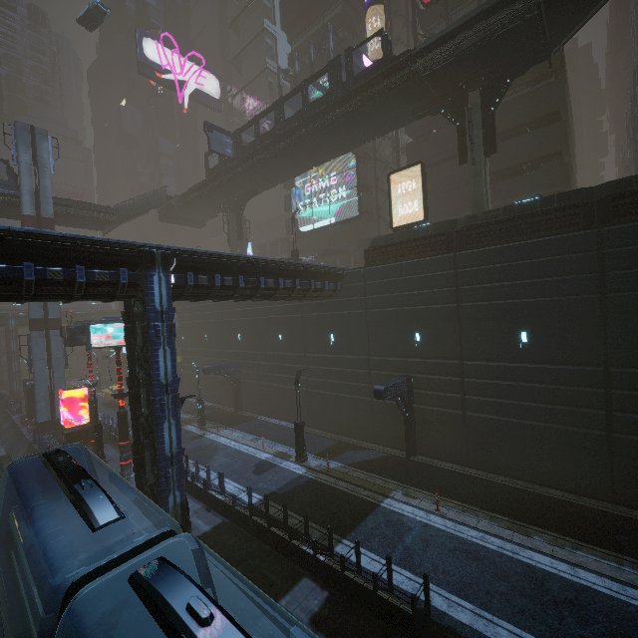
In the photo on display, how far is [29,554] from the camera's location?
9.89 metres

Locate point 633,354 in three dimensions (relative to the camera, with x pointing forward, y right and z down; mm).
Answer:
(13297, 13110, 1475)

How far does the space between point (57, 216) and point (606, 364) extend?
43.7 metres

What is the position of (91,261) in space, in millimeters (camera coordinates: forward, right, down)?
(11305, -8072, -2031)

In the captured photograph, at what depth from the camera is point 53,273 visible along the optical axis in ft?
34.6

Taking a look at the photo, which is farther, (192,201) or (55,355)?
(192,201)

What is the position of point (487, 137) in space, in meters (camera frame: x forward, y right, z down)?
(19.59, 10.38, -11.17)

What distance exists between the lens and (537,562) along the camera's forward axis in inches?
433

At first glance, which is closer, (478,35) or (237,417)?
(478,35)

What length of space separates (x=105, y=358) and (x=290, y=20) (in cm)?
5242

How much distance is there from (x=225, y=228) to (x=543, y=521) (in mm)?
57672

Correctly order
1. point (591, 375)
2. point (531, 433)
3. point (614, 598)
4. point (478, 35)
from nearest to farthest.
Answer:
point (614, 598), point (591, 375), point (531, 433), point (478, 35)

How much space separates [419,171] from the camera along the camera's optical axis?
29547mm

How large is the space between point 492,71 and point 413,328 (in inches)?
635

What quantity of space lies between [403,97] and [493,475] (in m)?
23.8

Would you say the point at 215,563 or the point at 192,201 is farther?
the point at 192,201

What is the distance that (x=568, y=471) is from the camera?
1491 centimetres

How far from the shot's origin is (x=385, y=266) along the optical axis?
20.4m

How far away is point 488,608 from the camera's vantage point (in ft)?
31.0

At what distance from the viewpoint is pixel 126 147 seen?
256 feet

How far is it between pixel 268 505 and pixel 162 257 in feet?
38.1

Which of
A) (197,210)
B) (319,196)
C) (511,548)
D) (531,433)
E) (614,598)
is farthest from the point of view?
(197,210)

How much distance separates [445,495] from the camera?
15.2 metres
